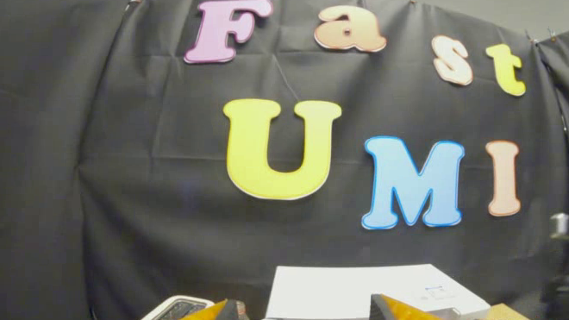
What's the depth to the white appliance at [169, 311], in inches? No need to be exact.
19 inches
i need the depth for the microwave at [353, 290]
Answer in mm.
499 millimeters
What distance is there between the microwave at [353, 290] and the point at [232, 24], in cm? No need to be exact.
101 centimeters
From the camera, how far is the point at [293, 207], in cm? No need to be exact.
77 centimeters
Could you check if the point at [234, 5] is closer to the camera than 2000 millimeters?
yes
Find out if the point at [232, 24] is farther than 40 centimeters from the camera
yes
